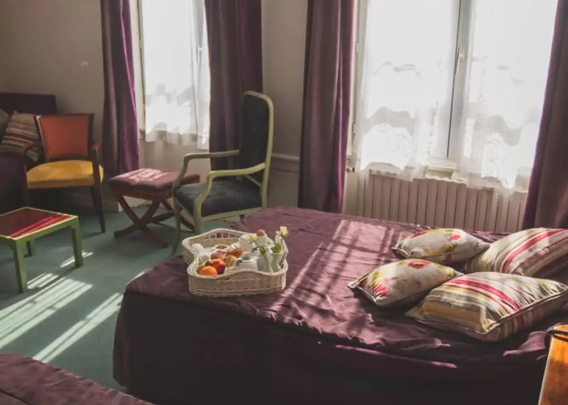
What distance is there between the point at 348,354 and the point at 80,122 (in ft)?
12.1

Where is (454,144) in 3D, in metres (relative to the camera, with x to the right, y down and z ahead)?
(1.04, -0.35, 3.82)

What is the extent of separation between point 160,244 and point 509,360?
2.97 meters

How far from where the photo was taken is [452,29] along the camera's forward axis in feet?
12.0

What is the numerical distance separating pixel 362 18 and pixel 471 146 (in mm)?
1056

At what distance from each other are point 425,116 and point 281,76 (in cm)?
111

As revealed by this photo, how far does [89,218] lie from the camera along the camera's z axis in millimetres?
5196

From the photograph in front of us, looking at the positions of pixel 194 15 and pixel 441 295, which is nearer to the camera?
pixel 441 295

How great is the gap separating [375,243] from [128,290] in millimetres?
1174

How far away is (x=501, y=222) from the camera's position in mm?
3739

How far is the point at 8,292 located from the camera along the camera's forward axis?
370 centimetres

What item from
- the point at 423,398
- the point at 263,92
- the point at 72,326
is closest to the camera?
the point at 423,398

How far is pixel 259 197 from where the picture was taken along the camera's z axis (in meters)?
4.32

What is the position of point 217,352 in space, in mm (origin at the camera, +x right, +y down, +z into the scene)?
(-258, 585, 2381)

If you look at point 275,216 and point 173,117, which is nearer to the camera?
point 275,216

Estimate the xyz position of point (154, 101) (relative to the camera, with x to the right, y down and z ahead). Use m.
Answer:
(-1.05, -0.82, 5.00)

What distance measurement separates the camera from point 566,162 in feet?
11.1

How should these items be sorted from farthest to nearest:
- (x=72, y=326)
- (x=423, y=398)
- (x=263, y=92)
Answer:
(x=263, y=92)
(x=72, y=326)
(x=423, y=398)

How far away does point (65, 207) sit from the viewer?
5.42 meters

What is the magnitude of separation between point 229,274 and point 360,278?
21.2 inches

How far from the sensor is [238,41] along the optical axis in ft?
14.3

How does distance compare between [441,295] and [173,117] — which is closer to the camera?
[441,295]

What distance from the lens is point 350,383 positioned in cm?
216
